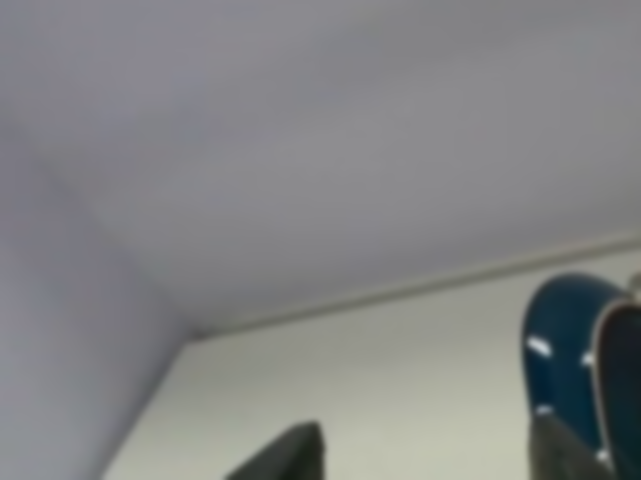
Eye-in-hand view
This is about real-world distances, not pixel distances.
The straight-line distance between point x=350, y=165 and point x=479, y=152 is six inches.
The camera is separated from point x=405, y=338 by thirty-four inches.
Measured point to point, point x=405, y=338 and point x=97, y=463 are sixteen inches apart.
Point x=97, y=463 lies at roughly forty-one inches from the camera.
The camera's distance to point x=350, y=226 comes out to thirty-eight inches.
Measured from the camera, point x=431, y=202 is thirty-five inches away.
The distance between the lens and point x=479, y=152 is thirty-three inches.
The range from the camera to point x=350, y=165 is thirty-six inches.
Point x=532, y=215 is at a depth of thirty-four inches.
